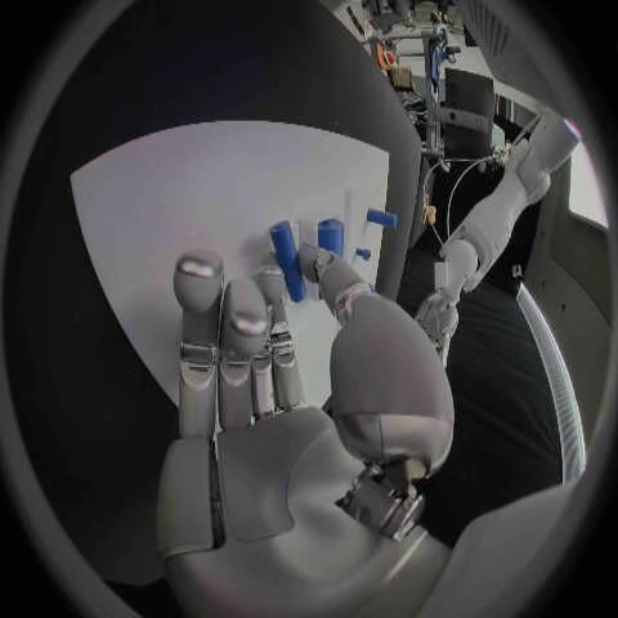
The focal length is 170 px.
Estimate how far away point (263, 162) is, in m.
0.10
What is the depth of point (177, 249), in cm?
8.1
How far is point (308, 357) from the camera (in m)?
0.23
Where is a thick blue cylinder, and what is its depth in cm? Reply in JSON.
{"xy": [328, 231], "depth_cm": 13.7}
